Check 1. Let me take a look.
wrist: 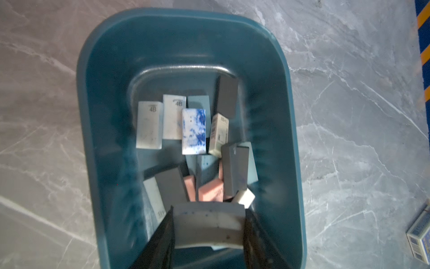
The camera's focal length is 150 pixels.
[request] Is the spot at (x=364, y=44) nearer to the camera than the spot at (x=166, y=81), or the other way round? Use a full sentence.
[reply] When the spot at (x=166, y=81) and the spot at (x=364, y=44) are compared by distance to the camera, the closer is the spot at (x=166, y=81).
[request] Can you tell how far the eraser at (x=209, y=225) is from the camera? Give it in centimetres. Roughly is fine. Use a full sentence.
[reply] Looking through the camera, the eraser at (x=209, y=225) is about 8 centimetres away.
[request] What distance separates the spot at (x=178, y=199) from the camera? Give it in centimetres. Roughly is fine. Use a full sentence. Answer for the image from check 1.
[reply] The spot at (x=178, y=199) has a depth from the camera of 15 centimetres.
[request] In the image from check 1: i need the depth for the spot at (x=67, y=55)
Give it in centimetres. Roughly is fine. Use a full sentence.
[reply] The z-distance from the camera to the spot at (x=67, y=55) is 15 centimetres.
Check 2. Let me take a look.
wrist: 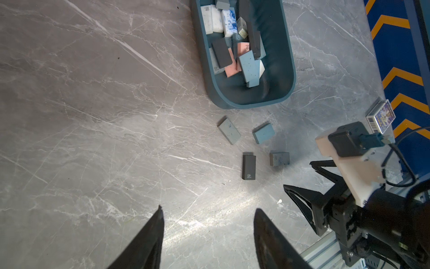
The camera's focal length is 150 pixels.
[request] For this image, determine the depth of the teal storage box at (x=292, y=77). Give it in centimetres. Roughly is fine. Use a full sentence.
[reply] Along the camera's viewing axis, the teal storage box at (x=292, y=77) is 27 centimetres out.
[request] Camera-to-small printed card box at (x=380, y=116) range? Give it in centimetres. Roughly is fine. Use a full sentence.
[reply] In this image, the depth of the small printed card box at (x=380, y=116) is roughly 43 centimetres.
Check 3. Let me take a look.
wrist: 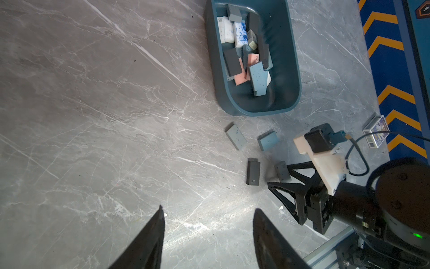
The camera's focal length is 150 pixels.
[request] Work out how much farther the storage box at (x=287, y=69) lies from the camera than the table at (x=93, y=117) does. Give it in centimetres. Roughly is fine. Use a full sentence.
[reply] Compared with the table at (x=93, y=117), the storage box at (x=287, y=69) is farther from the lens by 8 centimetres.
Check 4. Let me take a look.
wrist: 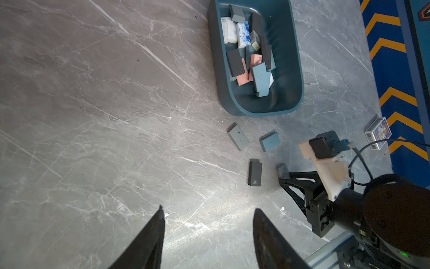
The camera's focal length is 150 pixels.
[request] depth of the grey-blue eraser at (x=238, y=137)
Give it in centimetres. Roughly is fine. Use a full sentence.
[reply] The depth of the grey-blue eraser at (x=238, y=137) is 30 centimetres.
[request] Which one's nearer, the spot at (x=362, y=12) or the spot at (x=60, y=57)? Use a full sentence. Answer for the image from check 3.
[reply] For the spot at (x=362, y=12) versus the spot at (x=60, y=57), closer to the camera is the spot at (x=60, y=57).
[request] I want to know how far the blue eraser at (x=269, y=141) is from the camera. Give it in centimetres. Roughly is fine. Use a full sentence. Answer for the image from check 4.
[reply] The distance from the camera to the blue eraser at (x=269, y=141) is 32 centimetres.
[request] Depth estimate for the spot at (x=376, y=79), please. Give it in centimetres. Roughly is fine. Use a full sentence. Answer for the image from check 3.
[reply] In camera coordinates, the spot at (x=376, y=79) has a depth of 56 centimetres.
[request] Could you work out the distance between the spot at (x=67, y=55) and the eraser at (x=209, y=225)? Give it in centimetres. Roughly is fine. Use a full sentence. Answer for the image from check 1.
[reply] Between the spot at (x=67, y=55) and the eraser at (x=209, y=225), the distance is 19 centimetres.
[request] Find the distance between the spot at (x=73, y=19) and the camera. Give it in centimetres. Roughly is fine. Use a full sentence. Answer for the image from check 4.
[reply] The z-distance from the camera to the spot at (x=73, y=19) is 22 centimetres.
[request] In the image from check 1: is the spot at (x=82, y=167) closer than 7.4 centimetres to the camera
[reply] No
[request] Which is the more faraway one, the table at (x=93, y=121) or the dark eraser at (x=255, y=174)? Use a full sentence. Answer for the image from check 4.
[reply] Of the pair the table at (x=93, y=121) and the dark eraser at (x=255, y=174), the one farther out is the dark eraser.
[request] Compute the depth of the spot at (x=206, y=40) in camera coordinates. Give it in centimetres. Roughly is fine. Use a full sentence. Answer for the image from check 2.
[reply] Along the camera's viewing axis, the spot at (x=206, y=40) is 22 centimetres out.
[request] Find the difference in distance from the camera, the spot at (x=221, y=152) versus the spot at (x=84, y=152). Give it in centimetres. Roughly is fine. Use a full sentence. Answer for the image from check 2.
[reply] Along the viewing axis, the spot at (x=221, y=152) lies beyond the spot at (x=84, y=152) by 7 centimetres.
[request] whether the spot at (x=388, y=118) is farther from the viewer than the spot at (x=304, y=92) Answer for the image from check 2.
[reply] Yes
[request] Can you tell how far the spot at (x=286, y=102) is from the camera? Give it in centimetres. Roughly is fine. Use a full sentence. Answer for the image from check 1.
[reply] In camera coordinates, the spot at (x=286, y=102) has a depth of 14 centimetres.
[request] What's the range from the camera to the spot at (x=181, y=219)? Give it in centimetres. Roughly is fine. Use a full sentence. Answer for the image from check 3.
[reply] The depth at the spot at (x=181, y=219) is 26 centimetres.
